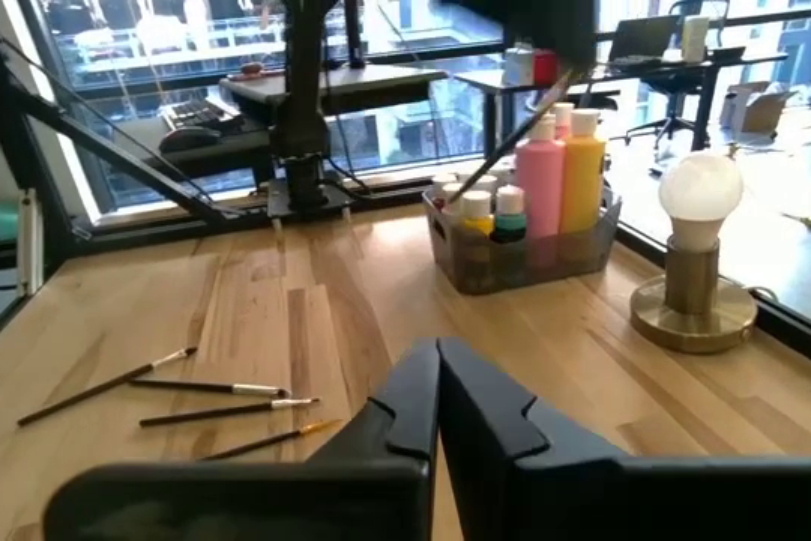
**Going to the pink bottle at pixel [539, 155] after the thin paintbrush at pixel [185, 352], would the gripper head right or left?
1: right
2: left**
1

**Which way should I push the pink bottle at pixel [539, 155] to get it farther from the thin paintbrush: left or right, from the camera's view?
1: left
2: right**
2

**If a horizontal line sweeps up the photo from its bottom edge, which would it touch first, the thin paintbrush or the pink bottle at pixel [539, 155]?
1: the pink bottle
2: the thin paintbrush**
2

**When a scanner sweeps this picture from top to bottom, does it reach the thin paintbrush later than the pink bottle at pixel [539, 155]?
1: no
2: yes**
2

